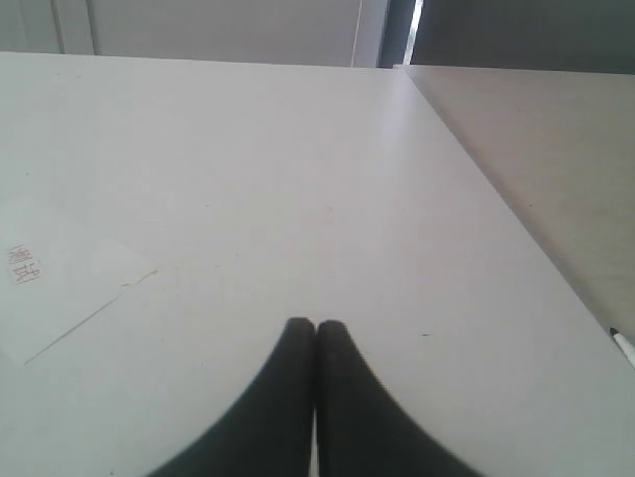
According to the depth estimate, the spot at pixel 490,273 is 39.1 centimeters from the camera.
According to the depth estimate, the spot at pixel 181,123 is 53.8 centimeters from the camera.
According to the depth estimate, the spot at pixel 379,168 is 50.1 centimeters from the camera.
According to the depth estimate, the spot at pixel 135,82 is 61.0 centimeters from the camera.
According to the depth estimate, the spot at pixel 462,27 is 91.4 centimeters from the camera.
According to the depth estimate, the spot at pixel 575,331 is 35.3 centimeters from the camera.
